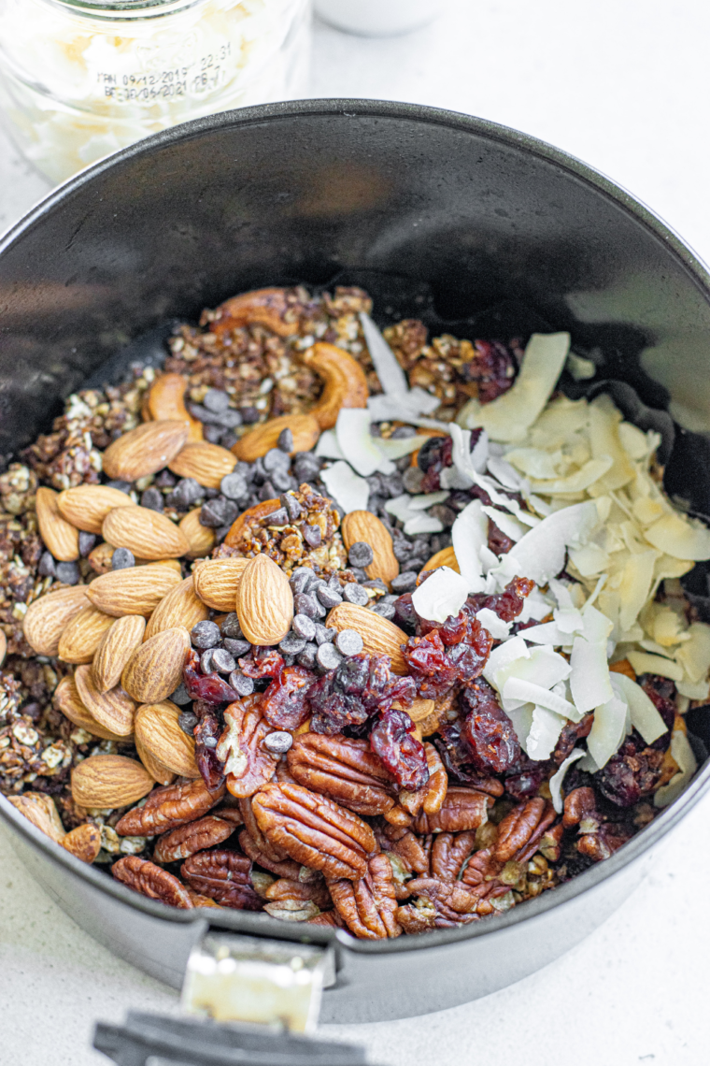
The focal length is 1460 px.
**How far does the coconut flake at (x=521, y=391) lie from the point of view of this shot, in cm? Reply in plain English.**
The coconut flake at (x=521, y=391) lies at roughly 43 cm from the camera.

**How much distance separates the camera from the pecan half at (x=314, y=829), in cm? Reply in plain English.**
Relative to the camera, the pecan half at (x=314, y=829) sits at a depth of 35 cm.

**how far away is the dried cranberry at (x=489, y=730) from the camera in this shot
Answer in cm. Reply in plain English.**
In this image, the depth of the dried cranberry at (x=489, y=730) is roughly 37 cm.

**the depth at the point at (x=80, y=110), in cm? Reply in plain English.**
The point at (x=80, y=110) lies at roughly 41 cm from the camera.

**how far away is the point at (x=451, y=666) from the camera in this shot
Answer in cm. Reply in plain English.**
The camera's distance to the point at (x=451, y=666) comes out to 37 cm.

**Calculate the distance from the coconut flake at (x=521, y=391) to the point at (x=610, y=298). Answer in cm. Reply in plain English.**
The point at (x=610, y=298) lies at a distance from the coconut flake at (x=521, y=391) of about 4 cm.

